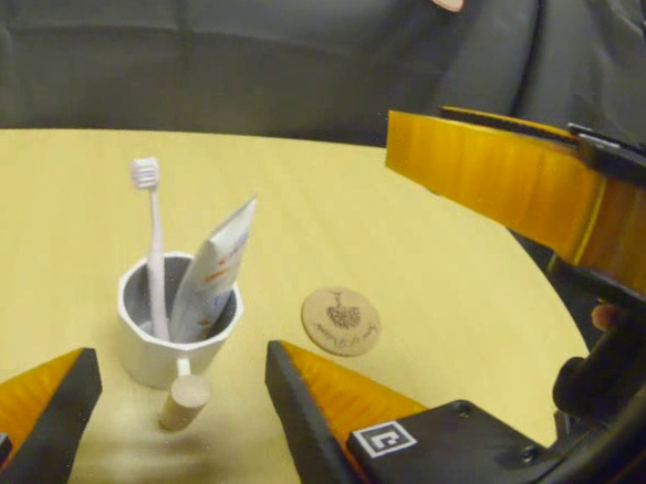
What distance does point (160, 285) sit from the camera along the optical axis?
193 mm

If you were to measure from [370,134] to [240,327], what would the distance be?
0.725 m

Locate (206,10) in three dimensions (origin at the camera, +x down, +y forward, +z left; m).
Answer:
(-0.459, 0.474, 0.163)

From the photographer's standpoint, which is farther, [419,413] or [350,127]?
[350,127]

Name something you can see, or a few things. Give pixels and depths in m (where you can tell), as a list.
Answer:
- white cup (163, 354): 0.175 m
- pink toothbrush (153, 238)
- wooden handle (186, 401): 0.145 m
- white toothpaste tube (219, 270)
- round brown coaster (340, 321): 0.375 m

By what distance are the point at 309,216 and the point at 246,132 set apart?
13.33 inches

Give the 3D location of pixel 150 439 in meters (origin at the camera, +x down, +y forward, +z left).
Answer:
(0.177, 0.210, 0.107)

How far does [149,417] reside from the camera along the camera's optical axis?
0.223m

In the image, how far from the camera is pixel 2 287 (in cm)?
22.3

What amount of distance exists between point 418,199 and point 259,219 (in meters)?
0.338

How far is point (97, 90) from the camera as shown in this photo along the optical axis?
47.6 centimetres

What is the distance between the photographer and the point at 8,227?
0.871 feet

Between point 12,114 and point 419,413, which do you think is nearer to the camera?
point 419,413

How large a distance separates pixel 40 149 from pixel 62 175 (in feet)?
0.283

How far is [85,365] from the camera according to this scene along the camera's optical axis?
4.66 inches

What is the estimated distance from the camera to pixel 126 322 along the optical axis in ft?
0.543

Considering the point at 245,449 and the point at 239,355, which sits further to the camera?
the point at 239,355

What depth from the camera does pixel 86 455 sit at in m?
0.174
